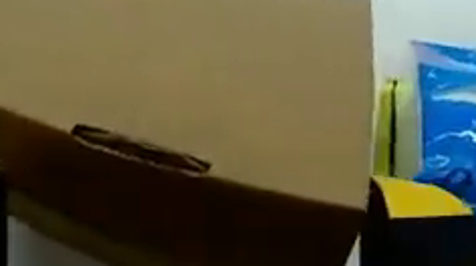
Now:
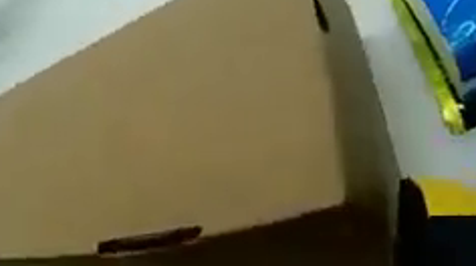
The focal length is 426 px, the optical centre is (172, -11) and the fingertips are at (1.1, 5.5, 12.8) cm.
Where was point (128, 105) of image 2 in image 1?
[150, 42]
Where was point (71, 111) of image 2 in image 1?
[84, 10]
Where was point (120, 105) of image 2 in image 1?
[141, 37]
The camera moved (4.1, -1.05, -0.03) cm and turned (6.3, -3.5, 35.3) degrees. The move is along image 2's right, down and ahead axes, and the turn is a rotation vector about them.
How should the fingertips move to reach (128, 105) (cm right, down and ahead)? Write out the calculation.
Same point in image 1: (150, 42)
Lens distortion: small
Corrected for the turn = (150, 42) rotated by (-6.3, 3.5, -35.3) degrees = (224, 83)
Disparity in x = 224 - 128 = 96 px
Pixels from centre = 224 - 172 = 52 px
Depth = (focal length · move right - pixels from centre · move ahead) / disparity = (426 · 4.1 - 52 · (-0.03)) / 96 = (1746.6 - (-1.56)) / 96 = 1748.16 / 96 = 18.2 cm
Right of the camera = (x - centre x) · depth / focal length = (128 - 172) · 18.2 / 426 = -1.9 cm
Down from the camera = (y - centre y) · depth / focal length = (105 - (-11)) · 18.2 / 426 = 5.0 cm
Offset = (right, down, depth) - fingertips = (-1.9, 5.0, 18.2) - (1.1, 5.5, 12.8) = (-3.0, -0.5, 5.4) cm
Between the fingers? no
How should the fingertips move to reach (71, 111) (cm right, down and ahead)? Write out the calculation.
Same point in image 1: (84, 10)
Lens distortion: small
Corrected for the turn = (84, 10) rotated by (-6.3, 3.5, -35.3) degrees = (150, 94)
Disparity in x = 150 - 71 = 79 px
Pixels from centre = 150 - 172 = -22 px
Depth = (focal length · move right - pixels from centre · move ahead) / disparity = (426 · 4.1 - (-22) · (-0.03)) / 79 = (1746.6 - 0.66) / 79 = 1745.94 / 79 = 22.1 cm
Right of the camera ≈ -5.5 cm
Down from the camera ≈ 6.7 cm
Offset = (right, down, depth) - fingertips = (-5.5, 6.7, 22.1) - (1.1, 5.5, 12.8) = (-6.6, 1.2, 9.3) cm
Between the fingers? no
